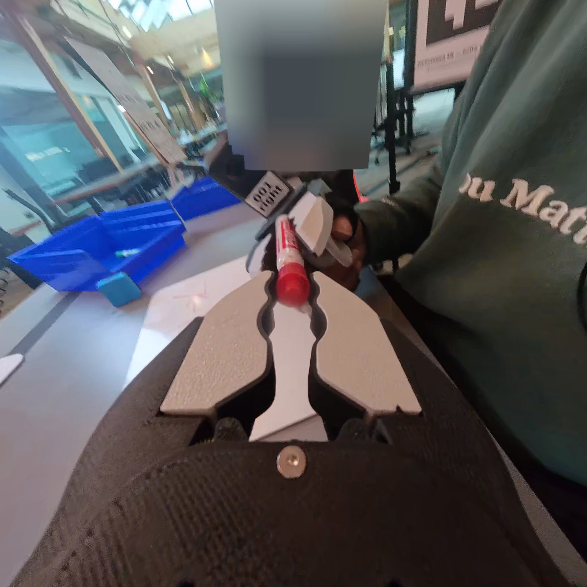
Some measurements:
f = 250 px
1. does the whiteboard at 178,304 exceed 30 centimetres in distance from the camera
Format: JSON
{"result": true}
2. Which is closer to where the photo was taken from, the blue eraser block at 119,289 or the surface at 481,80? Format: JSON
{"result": "surface at 481,80"}
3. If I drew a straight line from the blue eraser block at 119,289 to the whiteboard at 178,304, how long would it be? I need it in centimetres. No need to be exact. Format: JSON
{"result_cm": 12}
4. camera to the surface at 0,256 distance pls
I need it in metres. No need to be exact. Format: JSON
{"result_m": 1.63}
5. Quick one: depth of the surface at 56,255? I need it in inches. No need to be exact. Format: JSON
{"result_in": 18}
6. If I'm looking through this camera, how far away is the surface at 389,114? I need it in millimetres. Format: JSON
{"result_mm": 1135}
